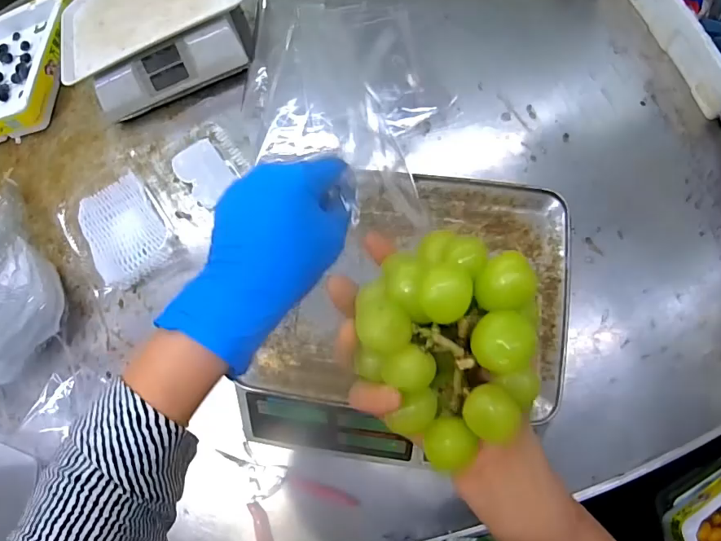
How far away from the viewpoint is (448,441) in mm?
244

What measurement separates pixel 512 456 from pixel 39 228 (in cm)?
76.2

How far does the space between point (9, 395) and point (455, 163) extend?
0.745m

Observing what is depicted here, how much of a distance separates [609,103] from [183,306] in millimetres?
669

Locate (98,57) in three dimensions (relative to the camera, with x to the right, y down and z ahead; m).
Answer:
(-0.382, -0.314, 0.612)

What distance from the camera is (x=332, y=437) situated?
1.776 ft

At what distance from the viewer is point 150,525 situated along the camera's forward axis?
24.6cm

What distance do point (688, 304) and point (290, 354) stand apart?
0.522 m

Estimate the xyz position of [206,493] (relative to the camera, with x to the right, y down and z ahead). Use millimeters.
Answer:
(-190, 281, 561)

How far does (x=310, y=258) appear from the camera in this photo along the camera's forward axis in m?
0.279

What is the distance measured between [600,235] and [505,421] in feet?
1.530

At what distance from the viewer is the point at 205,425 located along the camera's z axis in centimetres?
58.9

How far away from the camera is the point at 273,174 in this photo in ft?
0.917

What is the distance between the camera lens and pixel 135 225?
0.651 m

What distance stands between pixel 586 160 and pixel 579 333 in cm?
24.1

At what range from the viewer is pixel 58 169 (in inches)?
27.86

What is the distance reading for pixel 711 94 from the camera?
0.597m

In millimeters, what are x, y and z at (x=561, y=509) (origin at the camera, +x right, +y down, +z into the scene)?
(139, 162, 292)
